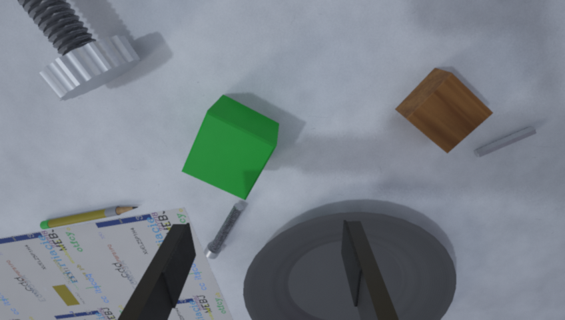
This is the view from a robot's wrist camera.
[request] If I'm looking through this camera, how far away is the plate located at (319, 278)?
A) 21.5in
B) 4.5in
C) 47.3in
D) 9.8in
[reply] D
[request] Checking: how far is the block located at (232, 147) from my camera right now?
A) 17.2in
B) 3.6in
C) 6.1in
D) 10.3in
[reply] C
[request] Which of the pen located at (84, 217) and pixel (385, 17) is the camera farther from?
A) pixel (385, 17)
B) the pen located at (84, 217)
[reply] B
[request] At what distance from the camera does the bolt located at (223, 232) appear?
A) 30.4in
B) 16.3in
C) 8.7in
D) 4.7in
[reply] C
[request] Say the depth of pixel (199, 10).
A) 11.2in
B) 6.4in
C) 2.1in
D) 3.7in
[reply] B
